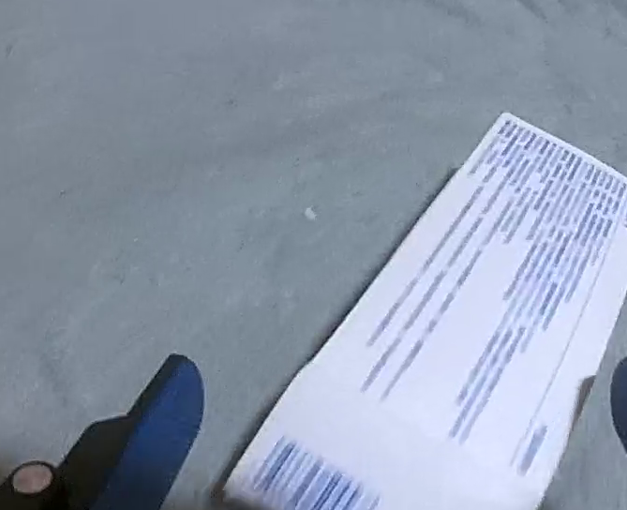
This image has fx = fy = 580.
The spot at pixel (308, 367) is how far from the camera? 0.142m
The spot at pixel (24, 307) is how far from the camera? 0.154m
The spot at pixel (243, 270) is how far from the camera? 0.166m
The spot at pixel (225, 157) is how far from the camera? 0.194m
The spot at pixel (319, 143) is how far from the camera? 0.200m
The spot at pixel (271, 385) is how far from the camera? 0.144m
